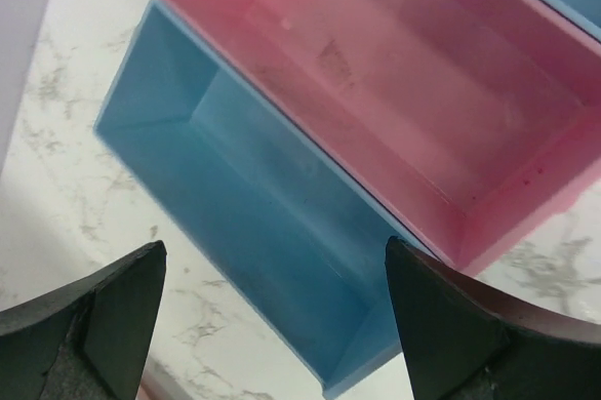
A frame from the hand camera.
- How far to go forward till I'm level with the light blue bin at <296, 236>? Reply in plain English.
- Moving straight along its axis, the tool tip reaches the level of the light blue bin at <296, 236> after 5 cm.
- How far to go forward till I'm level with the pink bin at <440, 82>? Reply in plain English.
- Moving straight along its axis, the tool tip reaches the level of the pink bin at <440, 82> after 8 cm.
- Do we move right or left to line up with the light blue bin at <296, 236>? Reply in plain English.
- With respect to the fingers, the light blue bin at <296, 236> is located on the right.
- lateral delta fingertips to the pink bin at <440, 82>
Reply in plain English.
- The side offset from the fingertips to the pink bin at <440, 82> works out to 7 cm to the right.
